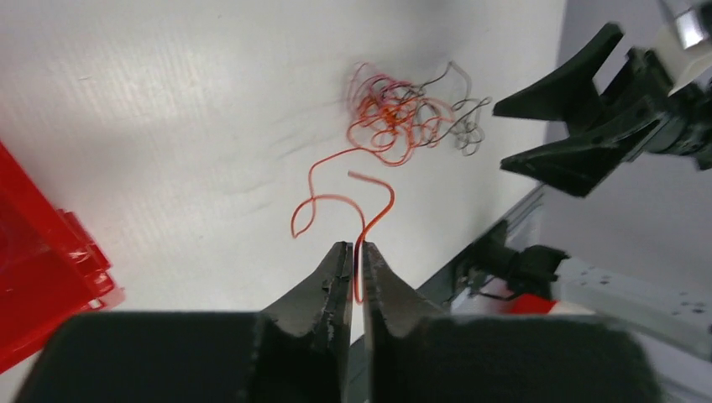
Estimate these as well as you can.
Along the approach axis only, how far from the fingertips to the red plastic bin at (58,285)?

14 mm

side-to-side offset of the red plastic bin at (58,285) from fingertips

Left: 173 mm

